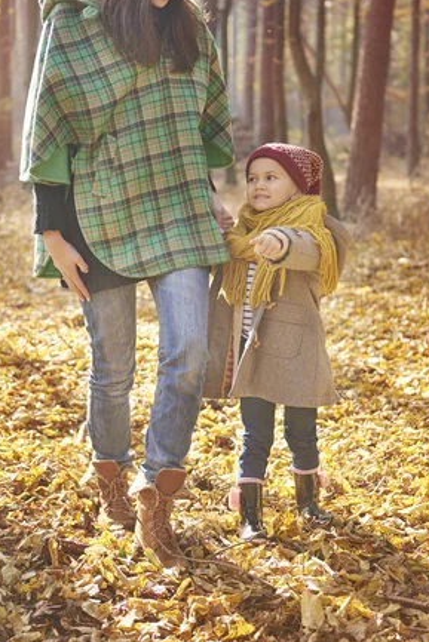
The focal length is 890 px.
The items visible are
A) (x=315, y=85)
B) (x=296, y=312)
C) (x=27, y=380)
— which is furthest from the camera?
(x=315, y=85)

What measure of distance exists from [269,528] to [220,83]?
1840mm

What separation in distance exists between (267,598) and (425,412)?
226 centimetres

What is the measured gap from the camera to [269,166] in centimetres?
347

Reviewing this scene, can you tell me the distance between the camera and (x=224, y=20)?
1351cm

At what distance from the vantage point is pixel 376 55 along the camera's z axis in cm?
1126

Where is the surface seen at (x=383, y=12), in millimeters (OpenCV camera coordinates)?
(2120, -3867, 11105)

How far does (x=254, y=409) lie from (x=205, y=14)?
158 centimetres

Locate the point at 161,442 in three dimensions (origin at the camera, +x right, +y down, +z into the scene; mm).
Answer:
(-200, 456, 3335)

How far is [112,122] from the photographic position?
3292 mm

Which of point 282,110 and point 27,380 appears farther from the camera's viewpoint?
point 282,110

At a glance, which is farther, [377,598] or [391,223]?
[391,223]

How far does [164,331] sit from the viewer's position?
3285mm

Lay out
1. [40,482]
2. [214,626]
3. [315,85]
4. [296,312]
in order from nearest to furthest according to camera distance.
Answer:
[214,626] → [296,312] → [40,482] → [315,85]

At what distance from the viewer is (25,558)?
11.2 feet

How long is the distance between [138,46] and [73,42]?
0.78 ft

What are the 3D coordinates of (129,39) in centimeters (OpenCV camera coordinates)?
(-30, -101, 318)

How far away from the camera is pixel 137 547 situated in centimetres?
348

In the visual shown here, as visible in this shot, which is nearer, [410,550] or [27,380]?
[410,550]

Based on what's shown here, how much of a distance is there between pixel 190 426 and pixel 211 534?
1.88ft

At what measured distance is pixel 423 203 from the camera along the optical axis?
11821 millimetres

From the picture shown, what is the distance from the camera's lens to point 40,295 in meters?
8.80

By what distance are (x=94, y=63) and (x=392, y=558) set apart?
2.19 meters
